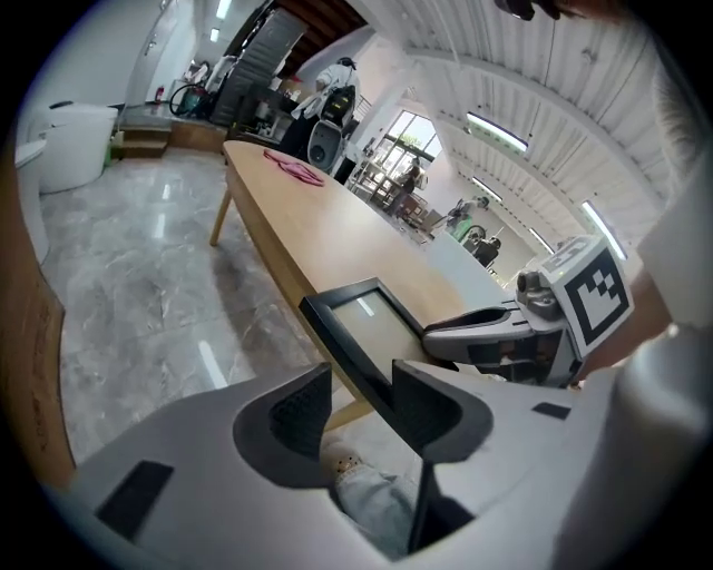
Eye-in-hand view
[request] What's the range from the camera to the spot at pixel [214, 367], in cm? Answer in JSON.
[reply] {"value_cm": 35.2}
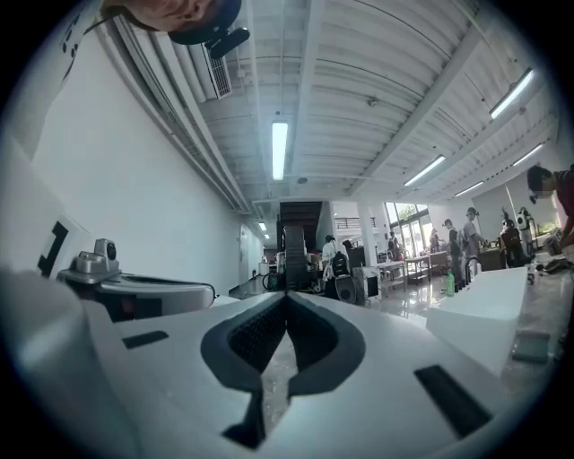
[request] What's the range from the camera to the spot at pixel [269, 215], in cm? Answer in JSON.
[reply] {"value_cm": 428.2}
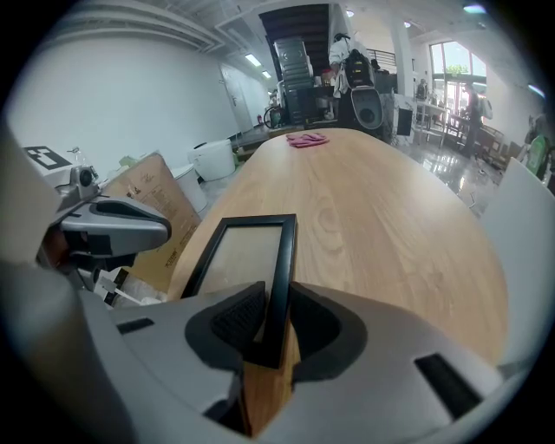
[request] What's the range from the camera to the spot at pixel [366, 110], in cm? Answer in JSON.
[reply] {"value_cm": 93.6}
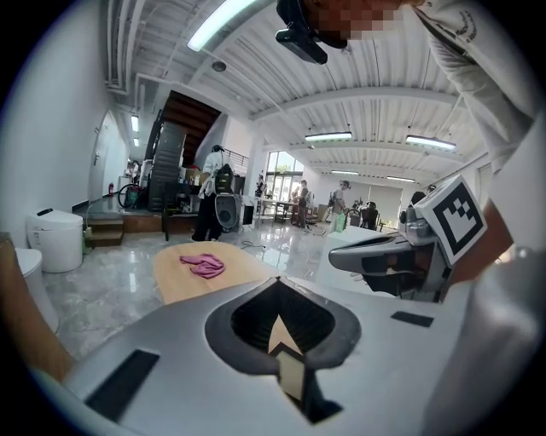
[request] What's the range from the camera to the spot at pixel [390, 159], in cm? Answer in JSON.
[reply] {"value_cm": 313.5}
